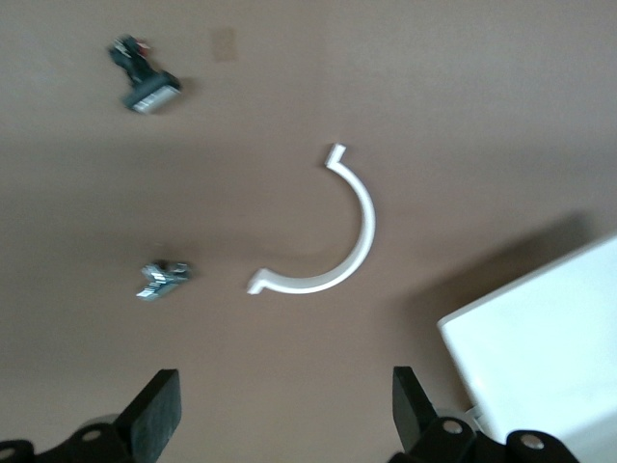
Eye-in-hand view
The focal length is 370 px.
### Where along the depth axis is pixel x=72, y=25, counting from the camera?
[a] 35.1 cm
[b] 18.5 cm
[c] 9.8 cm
a

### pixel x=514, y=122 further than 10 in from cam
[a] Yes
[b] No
a

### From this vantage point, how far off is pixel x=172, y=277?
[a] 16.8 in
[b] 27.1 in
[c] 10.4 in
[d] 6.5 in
a

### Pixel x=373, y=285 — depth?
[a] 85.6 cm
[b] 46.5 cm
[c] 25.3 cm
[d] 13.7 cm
b

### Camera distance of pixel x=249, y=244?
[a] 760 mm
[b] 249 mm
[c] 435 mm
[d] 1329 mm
c

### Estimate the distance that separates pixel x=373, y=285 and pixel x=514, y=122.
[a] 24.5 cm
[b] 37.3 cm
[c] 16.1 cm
a

